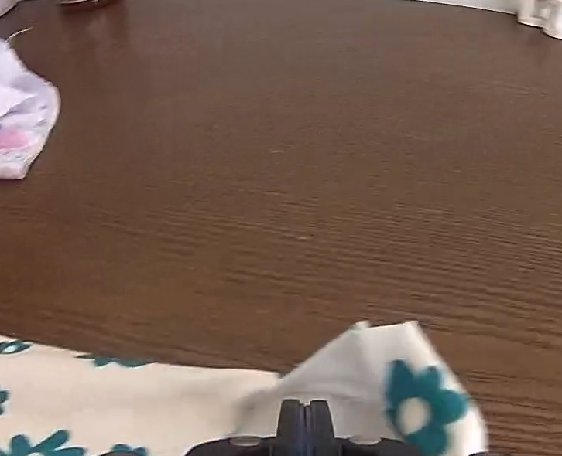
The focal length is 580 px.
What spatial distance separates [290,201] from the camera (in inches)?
10.60

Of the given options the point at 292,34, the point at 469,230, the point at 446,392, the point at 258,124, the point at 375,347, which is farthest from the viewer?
the point at 292,34

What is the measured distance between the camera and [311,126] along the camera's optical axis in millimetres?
316

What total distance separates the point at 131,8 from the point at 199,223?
1.041 feet

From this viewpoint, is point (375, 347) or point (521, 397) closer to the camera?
point (375, 347)

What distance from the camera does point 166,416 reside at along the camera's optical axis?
0.180 metres

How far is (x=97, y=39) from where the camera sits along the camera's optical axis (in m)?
0.440

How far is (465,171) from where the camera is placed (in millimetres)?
280

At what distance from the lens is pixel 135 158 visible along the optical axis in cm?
30.6

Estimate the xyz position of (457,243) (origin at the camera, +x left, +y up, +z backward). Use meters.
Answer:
(-0.076, -0.006, -0.242)

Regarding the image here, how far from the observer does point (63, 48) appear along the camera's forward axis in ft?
1.434

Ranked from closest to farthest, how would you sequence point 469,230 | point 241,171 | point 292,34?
1. point 469,230
2. point 241,171
3. point 292,34

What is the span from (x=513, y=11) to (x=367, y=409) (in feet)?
1.343

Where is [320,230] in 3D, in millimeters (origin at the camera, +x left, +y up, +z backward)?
(-17, -1, -253)

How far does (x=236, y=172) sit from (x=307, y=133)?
0.048 metres

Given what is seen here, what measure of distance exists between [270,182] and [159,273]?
0.073m

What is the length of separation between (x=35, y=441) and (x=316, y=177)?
0.176 m

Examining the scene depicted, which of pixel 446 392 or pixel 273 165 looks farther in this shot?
pixel 273 165

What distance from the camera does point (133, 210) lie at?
27.3 cm

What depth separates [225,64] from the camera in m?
0.380

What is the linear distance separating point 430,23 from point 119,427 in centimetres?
37.0

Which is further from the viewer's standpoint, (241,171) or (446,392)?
(241,171)

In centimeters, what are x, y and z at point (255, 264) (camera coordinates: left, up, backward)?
(1.1, -1.5, -24.2)
